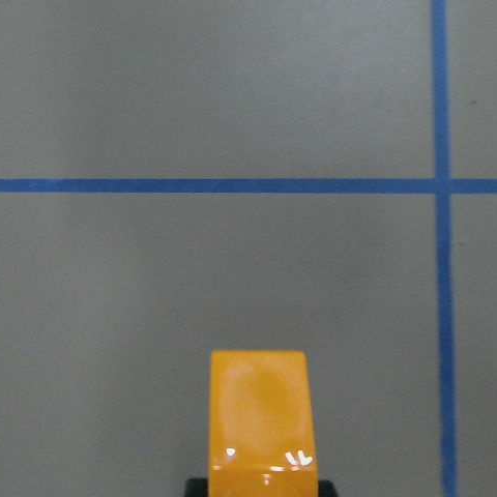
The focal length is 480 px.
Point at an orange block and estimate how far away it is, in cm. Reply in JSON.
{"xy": [262, 427], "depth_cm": 15.0}
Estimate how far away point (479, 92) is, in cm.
31.7
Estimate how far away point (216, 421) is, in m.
0.153
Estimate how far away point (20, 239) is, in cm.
34.6
